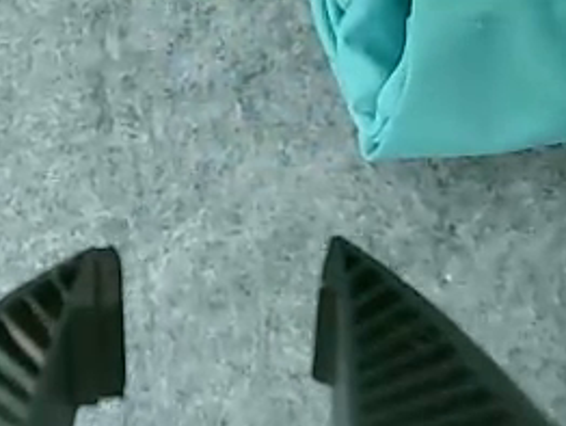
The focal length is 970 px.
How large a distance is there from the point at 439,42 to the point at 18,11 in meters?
0.117

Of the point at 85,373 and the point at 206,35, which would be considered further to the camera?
the point at 206,35

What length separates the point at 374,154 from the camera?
0.252 m

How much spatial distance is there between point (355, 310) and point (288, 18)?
152 mm

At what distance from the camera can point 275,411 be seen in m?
0.267

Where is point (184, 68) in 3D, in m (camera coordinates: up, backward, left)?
(0.040, -0.264, 0.027)

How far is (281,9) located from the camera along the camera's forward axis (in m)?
0.260

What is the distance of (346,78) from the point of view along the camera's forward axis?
9.72 inches

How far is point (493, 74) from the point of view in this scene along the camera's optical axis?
9.42 inches

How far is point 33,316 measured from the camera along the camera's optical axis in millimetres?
116

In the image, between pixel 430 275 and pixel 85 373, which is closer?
pixel 85 373

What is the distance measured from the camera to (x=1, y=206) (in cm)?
27.1

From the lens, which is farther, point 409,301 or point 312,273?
point 312,273

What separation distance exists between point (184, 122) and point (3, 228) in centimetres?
6.0

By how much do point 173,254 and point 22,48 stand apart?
0.072 m

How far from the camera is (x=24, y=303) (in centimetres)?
11.8

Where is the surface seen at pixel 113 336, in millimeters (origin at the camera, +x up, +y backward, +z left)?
(-16, -125, 22)

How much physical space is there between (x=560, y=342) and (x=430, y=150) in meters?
0.060

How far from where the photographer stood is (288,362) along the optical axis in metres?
0.266

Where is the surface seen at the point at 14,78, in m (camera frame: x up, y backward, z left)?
(0.038, -0.268, 0.076)

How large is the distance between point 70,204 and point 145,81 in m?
0.041
